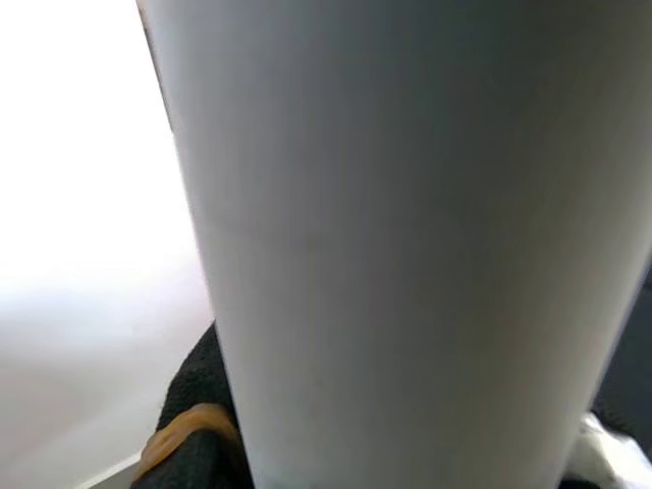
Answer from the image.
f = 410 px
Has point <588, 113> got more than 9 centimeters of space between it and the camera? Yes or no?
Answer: No.
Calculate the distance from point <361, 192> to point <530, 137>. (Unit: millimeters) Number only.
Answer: 18
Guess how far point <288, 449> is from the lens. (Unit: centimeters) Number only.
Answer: 6.4
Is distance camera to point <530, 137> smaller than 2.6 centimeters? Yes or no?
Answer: No.
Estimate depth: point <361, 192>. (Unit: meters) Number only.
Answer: 0.046
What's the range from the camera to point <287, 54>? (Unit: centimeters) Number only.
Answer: 4.3
